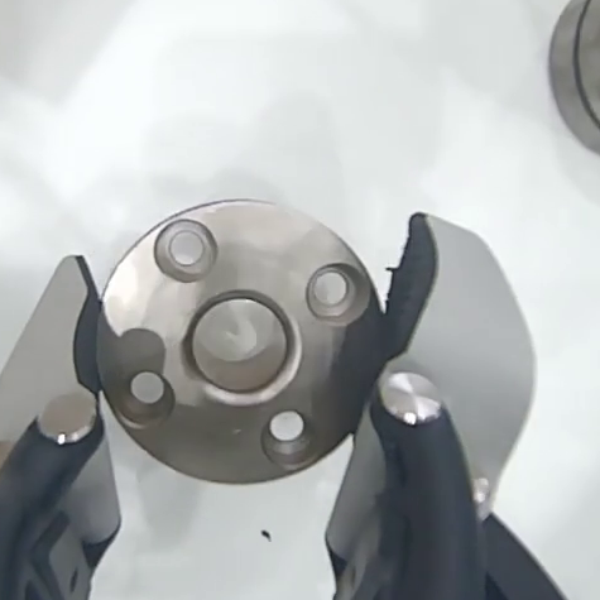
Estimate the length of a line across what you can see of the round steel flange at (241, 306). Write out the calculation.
Physical size: about 5.2 cm
Edge pixels: (241, 201), (241, 483)
Size in pixels = 483 - 201 = 282 px
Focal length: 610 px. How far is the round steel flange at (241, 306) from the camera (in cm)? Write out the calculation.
Depth = focal length * physical size / size in pixels = 610 * 5.2 / 282 = 11.2 cm
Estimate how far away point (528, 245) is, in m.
0.15
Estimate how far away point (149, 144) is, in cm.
14.9
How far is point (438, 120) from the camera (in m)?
0.15
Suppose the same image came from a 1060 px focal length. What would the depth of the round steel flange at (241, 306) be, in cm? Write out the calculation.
Depth = focal length * physical size / size in pixels = 1060 * 5.2 / 282 = 19.5 cm
